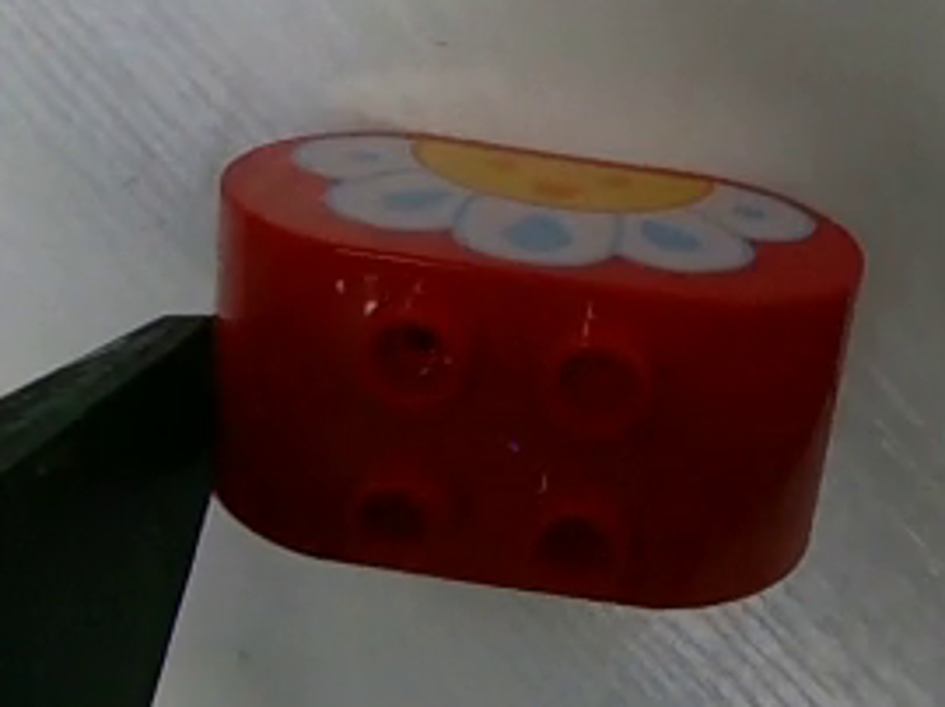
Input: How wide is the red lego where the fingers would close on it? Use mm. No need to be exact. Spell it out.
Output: fifty-eight millimetres
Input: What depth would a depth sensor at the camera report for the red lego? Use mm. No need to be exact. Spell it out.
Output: one hundred twenty-two millimetres
